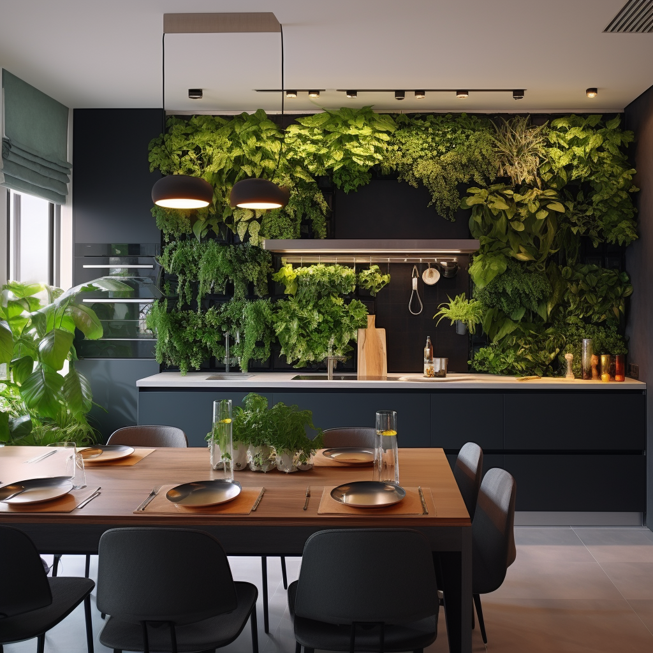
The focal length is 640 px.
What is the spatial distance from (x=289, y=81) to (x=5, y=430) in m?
2.96

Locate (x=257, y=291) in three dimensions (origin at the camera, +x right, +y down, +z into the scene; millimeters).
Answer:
(-545, -282, 5082)

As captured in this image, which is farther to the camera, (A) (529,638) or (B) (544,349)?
(B) (544,349)

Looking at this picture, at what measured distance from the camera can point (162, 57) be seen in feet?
13.2

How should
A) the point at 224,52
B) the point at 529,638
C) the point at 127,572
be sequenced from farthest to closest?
1. the point at 224,52
2. the point at 529,638
3. the point at 127,572

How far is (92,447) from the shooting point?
307 centimetres

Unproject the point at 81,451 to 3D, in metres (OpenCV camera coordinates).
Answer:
(-1.16, 0.59, 3.02)

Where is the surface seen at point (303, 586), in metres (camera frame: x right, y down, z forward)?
(-0.07, 0.79, 1.95)

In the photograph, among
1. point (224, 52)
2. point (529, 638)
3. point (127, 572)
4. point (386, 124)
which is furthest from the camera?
point (386, 124)

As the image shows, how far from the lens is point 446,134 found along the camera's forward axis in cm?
500

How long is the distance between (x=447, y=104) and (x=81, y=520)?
403cm

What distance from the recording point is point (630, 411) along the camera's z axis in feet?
14.7

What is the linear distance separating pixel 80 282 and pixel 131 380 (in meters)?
0.88

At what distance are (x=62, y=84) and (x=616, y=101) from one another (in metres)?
4.06

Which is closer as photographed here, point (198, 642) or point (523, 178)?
point (198, 642)

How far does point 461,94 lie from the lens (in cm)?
463

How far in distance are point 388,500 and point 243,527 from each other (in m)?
0.51

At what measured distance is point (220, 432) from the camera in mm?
2521

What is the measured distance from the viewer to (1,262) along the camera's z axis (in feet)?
14.1

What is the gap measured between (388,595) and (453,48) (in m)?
3.23

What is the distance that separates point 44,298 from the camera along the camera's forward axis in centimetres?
477

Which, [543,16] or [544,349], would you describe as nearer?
[543,16]

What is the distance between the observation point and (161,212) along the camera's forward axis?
4.98 metres
